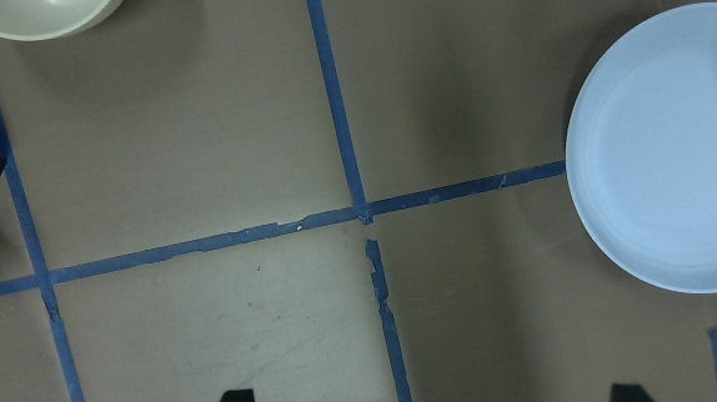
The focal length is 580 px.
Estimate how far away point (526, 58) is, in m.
0.426
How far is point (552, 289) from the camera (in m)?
0.444
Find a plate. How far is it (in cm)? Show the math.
Position in the image: (680, 141)
Opposite edges: (672, 9), (672, 290)
Apparent span = 290 - 9 = 281 px
Physical span ~ 19.6 cm
Depth = focal length * physical span / apparent span = 580 * 19.6 / 281 = 40.5 cm
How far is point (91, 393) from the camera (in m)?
0.449
